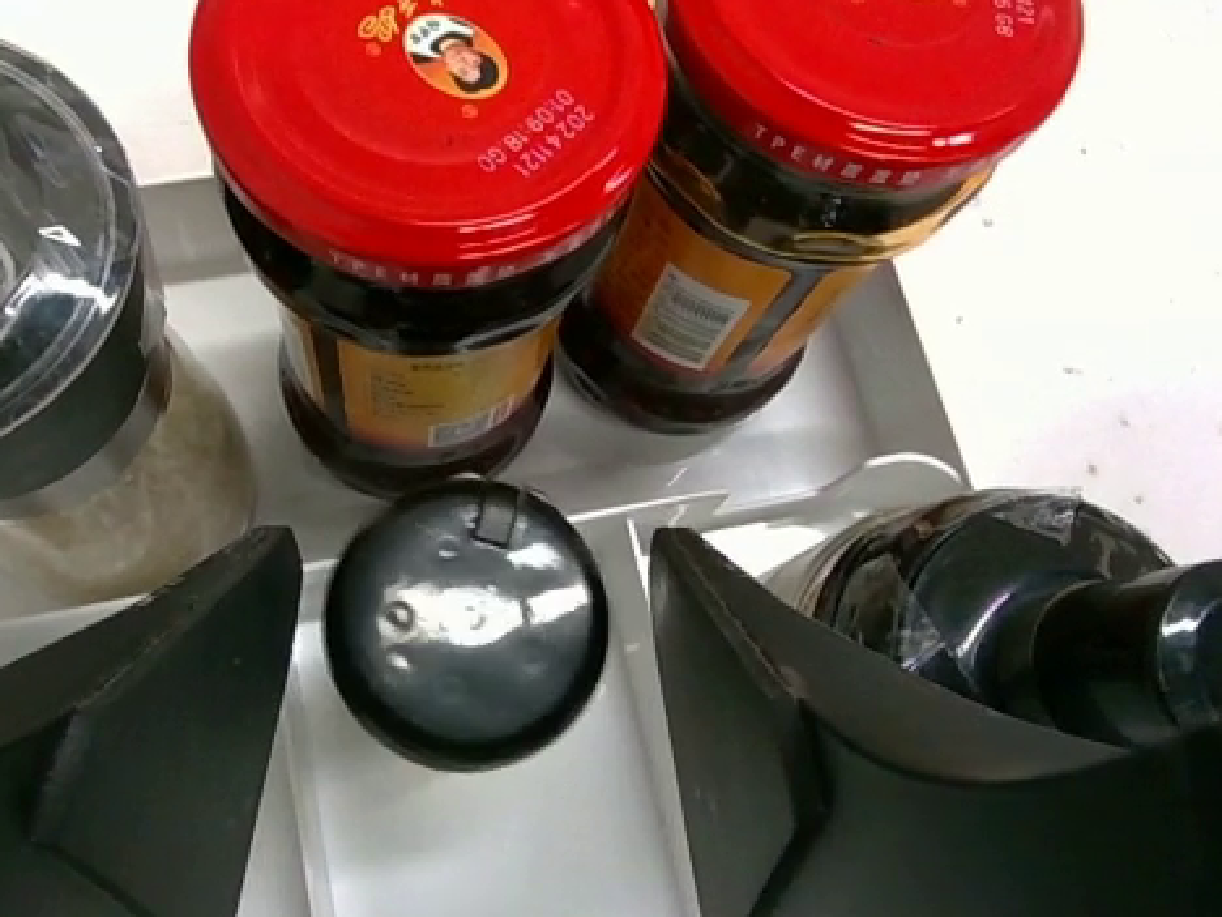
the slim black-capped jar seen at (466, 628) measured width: 4 centimeters
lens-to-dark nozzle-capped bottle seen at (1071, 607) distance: 13 centimeters
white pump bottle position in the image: white pump bottle not visible
